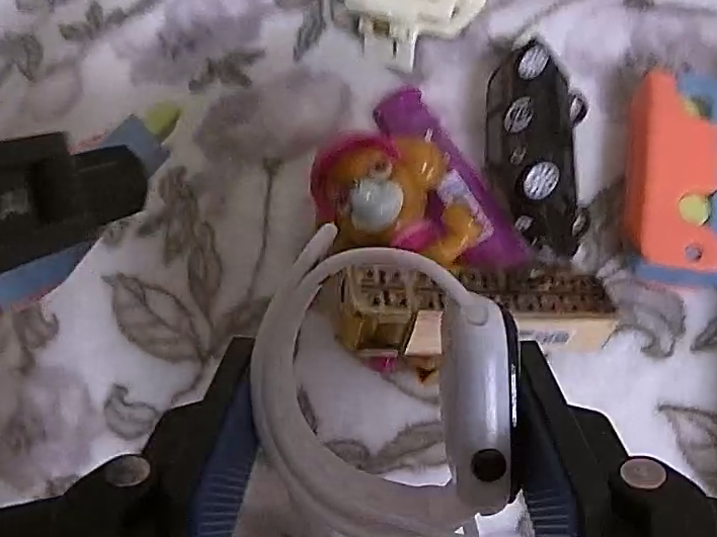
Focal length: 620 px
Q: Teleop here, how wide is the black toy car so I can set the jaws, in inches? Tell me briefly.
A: Probably around 1.1 in.
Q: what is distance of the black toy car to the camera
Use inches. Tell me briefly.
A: 7.4 in.
